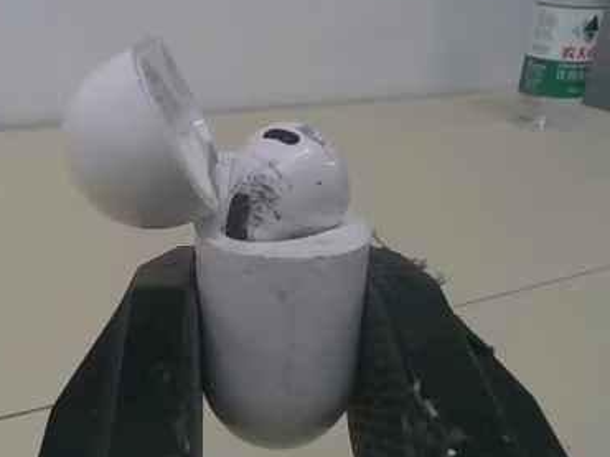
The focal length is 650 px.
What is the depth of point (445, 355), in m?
0.066
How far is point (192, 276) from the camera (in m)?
0.080
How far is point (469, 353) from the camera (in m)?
0.067
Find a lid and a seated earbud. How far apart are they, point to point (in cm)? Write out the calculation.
Lid: at (127, 137), depth ≈ 6.7 cm
Seated earbud: at (287, 182), depth ≈ 7.3 cm
Difference across the image ≈ 1.8 cm
Depth difference = 7.3 - 6.7 = 0.6 cm
Straight-line distance = sqrt(difference across the image^2 + depth difference^2) = sqrt(1.8^2 + 0.6^2) = 1.9 cm
